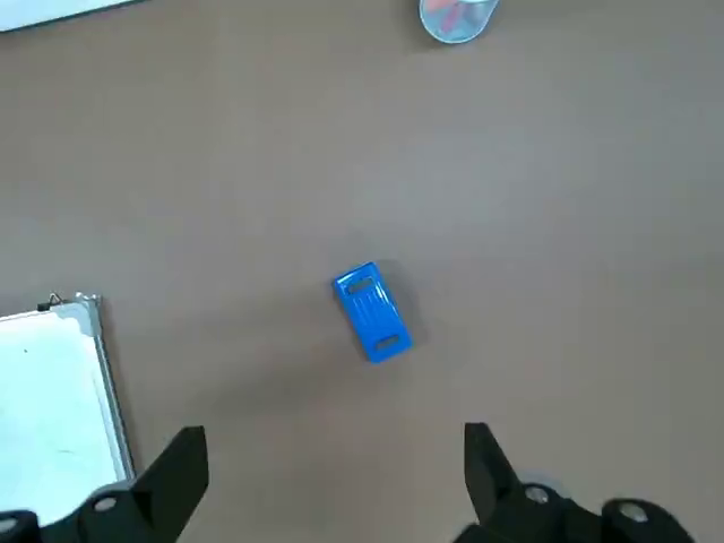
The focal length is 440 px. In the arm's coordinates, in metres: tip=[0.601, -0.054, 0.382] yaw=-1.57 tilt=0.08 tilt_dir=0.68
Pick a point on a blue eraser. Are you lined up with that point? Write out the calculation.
Blue eraser: pixel (372, 313)
Where the gripper would land: (371, 305)
Offset right in the image: about 0.002 m
Offset up in the image: about -0.010 m
Image right, in the arm's axes = (cos(yaw), sin(yaw)) = (cos(-1.57), sin(-1.57)) = (0.001, -1.000)
Image up, in the arm's axes = (-sin(yaw), cos(yaw)) = (1.000, 0.001)
Move = offset right * image right + offset up * image up = 0.002 * (0.001, -1.000) + (-0.010) * (1.000, 0.001) = (-0.010, -0.002) m
New position = tip + move = (0.601, -0.054) + (-0.010, -0.002) = (0.591, -0.056) m
Length of the move = sqrt((-0.010)^2 + (-0.002)^2) = 0.010 m
Lined up (within 0.02 m)? 0.010 < 0.02, so yes
